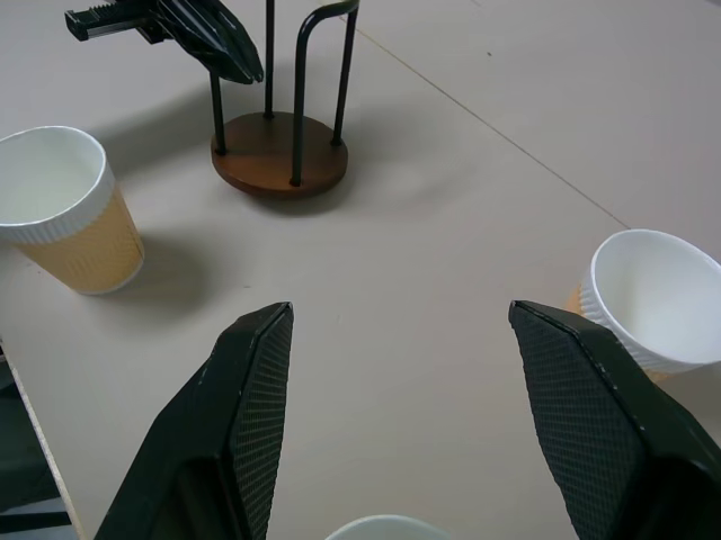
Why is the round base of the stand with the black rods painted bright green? It isn't green; the round base is brown.
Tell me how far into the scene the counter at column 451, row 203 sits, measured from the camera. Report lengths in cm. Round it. It's about 35 cm away.
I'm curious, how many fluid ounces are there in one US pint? 16 US fluid ounces
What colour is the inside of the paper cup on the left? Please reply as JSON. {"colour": "white"}
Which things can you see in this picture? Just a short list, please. Paper cups, a stand with black rods, black grippers, a pale tabletop
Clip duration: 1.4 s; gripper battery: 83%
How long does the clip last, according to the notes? 1.4 s
